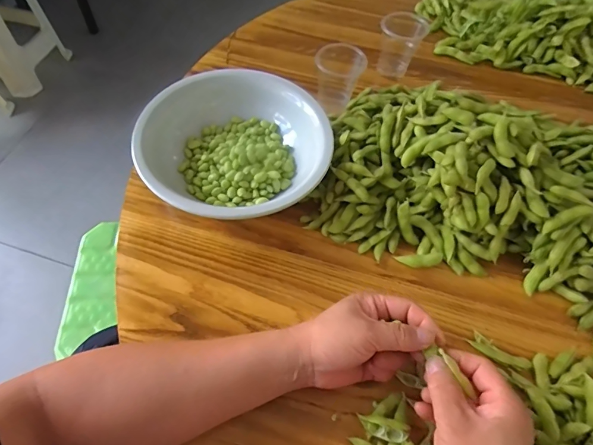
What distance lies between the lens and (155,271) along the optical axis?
0.427 m

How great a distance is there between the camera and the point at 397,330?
323 millimetres

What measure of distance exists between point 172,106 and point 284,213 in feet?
0.620

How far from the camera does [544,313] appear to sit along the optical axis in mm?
437

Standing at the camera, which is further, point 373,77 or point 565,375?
point 373,77

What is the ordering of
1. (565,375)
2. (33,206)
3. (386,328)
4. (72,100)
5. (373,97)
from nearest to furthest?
(386,328)
(565,375)
(373,97)
(33,206)
(72,100)

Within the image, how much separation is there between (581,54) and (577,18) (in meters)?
0.053

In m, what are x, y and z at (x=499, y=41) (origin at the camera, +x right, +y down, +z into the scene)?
(0.326, -0.291, 0.663)

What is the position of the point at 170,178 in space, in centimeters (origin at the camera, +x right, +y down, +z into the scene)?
(-15.0, -5.2, 46.1)

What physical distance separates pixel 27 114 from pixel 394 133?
5.093 ft

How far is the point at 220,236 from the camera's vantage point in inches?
17.95

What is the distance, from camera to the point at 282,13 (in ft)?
2.312

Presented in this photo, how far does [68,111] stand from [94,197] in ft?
1.605

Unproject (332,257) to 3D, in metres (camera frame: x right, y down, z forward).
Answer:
(0.040, 0.039, 0.453)

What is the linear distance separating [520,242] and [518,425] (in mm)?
234

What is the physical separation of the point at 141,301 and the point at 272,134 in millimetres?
264

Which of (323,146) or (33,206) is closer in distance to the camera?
(323,146)

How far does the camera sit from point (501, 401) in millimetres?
295

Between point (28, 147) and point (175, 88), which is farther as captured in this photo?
point (28, 147)

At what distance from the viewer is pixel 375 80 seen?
64.0 cm

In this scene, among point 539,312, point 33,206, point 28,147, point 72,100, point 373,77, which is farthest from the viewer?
point 72,100

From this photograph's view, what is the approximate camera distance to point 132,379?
30.1 cm

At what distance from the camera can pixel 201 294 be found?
1.361 feet
